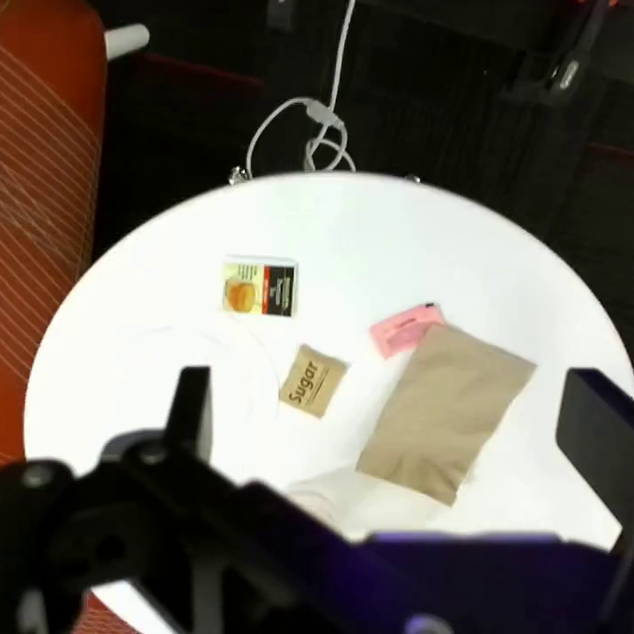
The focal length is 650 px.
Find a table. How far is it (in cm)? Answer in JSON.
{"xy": [398, 225], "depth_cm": 54.5}
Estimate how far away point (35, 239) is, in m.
0.852
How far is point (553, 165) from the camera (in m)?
1.220
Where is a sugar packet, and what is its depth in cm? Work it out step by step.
Pixel: (315, 380)
Edge pixels: (290, 371), (335, 392)
Size in pixels = √((335 − 290)² + (392 − 371)²) = 50 px
Physical size ≈ 4.7 cm
Depth = focal length × physical size / size in pixels = 650 × 4.7 / 50 = 61.1 cm
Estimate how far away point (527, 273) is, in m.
0.556
